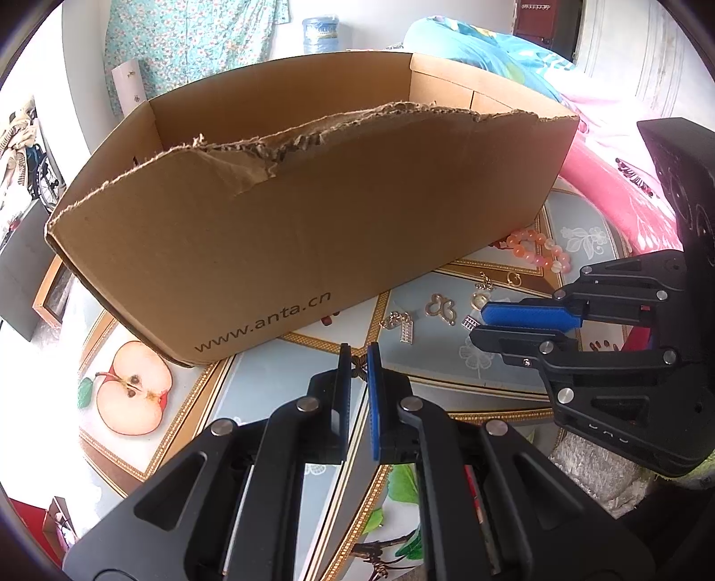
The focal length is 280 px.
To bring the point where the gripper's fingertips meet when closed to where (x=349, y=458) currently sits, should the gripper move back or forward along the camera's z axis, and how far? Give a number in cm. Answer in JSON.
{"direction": "back", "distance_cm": 2.0}

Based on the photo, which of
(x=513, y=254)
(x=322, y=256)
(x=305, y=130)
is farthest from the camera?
(x=513, y=254)

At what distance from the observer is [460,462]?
2.13 inches

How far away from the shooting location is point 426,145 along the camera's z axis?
0.303ft

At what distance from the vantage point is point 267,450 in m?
0.058

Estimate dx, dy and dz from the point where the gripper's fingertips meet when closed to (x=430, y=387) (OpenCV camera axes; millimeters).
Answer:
(37, 19, 3)

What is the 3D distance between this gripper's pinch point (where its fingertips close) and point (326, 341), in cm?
2.6

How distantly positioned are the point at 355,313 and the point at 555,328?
0.372ft

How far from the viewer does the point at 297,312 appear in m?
0.138

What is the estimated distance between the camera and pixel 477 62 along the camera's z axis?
1.168 ft

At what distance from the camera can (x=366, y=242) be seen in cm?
12.2

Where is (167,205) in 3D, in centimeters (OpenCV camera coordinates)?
(-5.5, -2.3, 6.2)

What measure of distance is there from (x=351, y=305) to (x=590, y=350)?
0.578 ft

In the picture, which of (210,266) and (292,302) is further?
(292,302)

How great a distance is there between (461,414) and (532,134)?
0.158m

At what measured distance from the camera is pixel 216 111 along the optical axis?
0.661 ft

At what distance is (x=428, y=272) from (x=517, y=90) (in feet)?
0.599

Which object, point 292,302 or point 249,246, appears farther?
point 292,302

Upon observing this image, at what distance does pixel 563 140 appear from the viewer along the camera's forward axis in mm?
134

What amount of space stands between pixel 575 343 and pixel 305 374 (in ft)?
0.446

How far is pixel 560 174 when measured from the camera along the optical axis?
268 millimetres

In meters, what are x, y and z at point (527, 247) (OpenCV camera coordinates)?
(0.140, -0.031, 0.197)

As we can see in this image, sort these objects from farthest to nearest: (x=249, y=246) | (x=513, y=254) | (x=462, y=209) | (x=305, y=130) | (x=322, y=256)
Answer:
(x=513, y=254) > (x=462, y=209) > (x=322, y=256) > (x=249, y=246) > (x=305, y=130)

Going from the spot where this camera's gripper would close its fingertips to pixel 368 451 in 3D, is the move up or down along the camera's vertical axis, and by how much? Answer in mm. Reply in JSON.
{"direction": "down", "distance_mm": 45}

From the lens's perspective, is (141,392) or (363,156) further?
(141,392)

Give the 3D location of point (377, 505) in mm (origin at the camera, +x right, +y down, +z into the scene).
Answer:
(8, 102, 96)

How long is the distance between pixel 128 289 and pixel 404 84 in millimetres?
345
